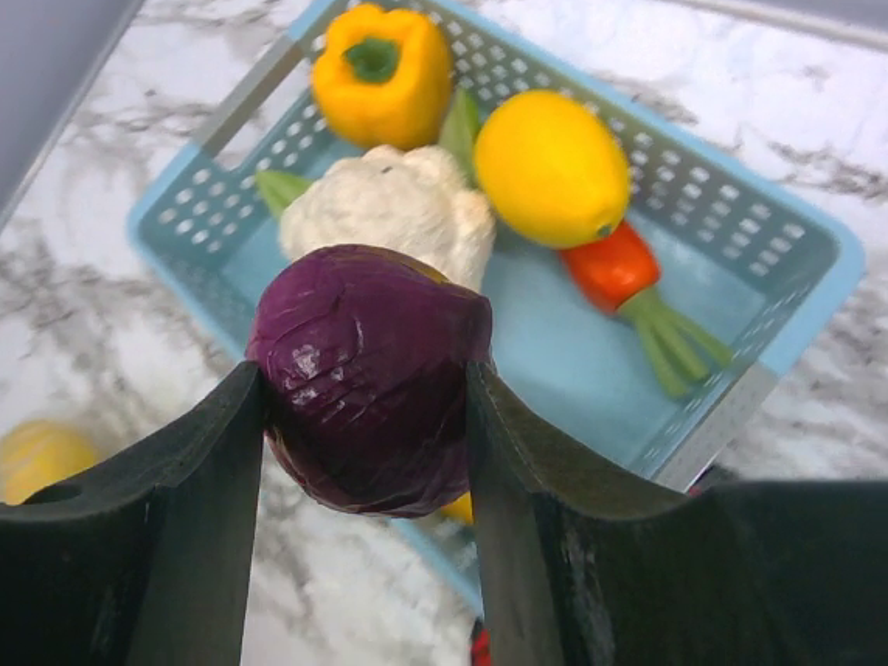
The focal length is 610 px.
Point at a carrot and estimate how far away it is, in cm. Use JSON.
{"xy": [613, 269], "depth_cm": 30.3}
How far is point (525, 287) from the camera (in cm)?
34.8
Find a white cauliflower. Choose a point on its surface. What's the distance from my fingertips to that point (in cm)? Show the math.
Where the fingertips would meet: at (370, 377), depth ≈ 14.9 cm
White cauliflower: at (407, 204), depth ≈ 30.0 cm
Forward = object depth - fingertip depth = 30.0 - 14.9 = 15.1 cm
Right of the fingertips ≈ 1.2 cm
Down from the fingertips ≈ -6.5 cm
Distance = √(forward² + right² + down²) = √(15.1² + 1.2² + (-6.5)²) = 16.5 cm
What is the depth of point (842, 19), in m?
0.343
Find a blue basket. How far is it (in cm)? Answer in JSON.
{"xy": [758, 266], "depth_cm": 29.5}
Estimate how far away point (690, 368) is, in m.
0.286
